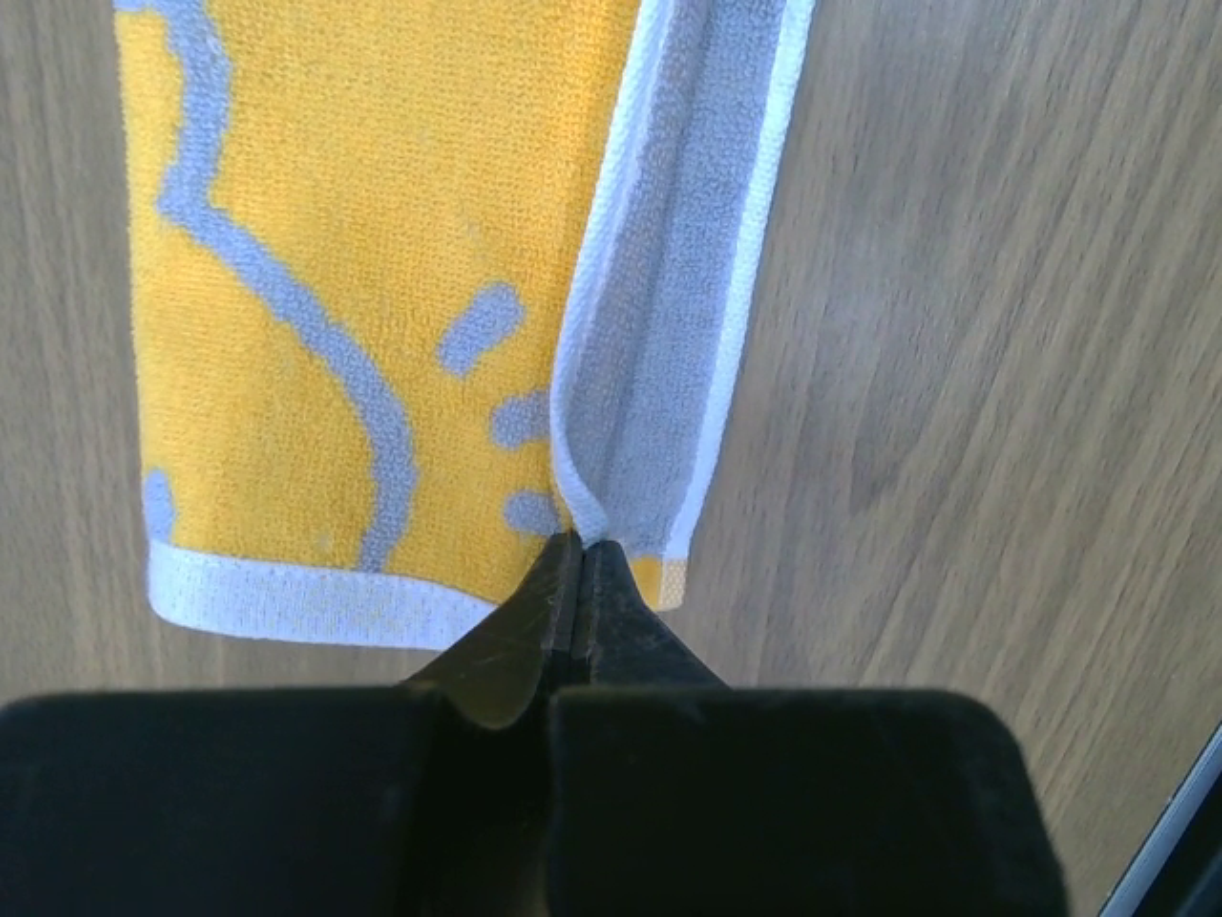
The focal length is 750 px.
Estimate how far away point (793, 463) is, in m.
0.169
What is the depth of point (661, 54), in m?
0.132
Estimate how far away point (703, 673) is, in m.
0.082
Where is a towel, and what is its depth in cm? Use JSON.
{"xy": [447, 239], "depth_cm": 14.8}
